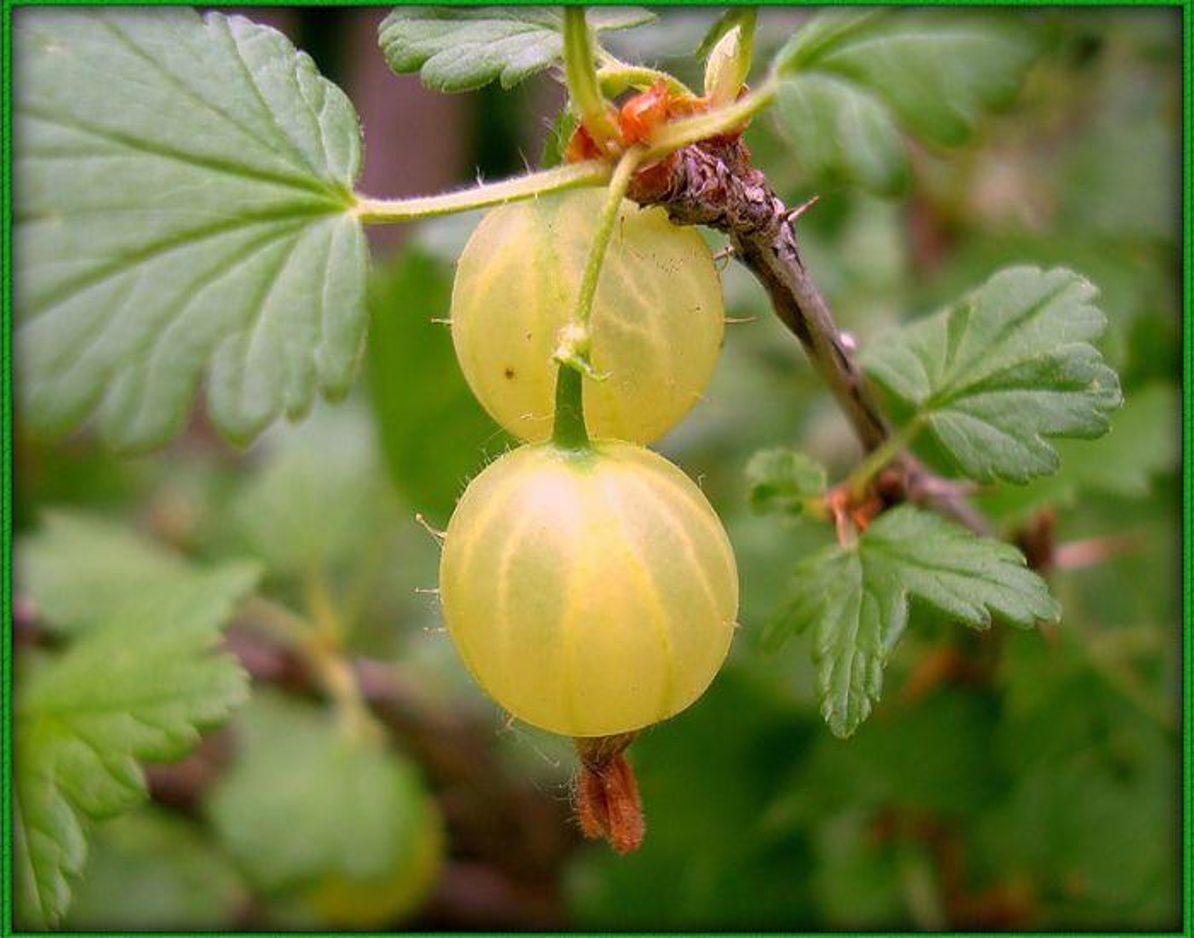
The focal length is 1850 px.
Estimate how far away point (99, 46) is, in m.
0.106
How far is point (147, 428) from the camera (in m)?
0.102
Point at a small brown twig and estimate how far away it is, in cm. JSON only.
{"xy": [788, 287], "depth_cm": 10.7}
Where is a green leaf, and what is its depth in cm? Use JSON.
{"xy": [181, 224], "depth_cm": 10.4}
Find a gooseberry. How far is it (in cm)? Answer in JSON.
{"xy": [587, 587], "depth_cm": 9.8}
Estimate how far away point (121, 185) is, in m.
0.103
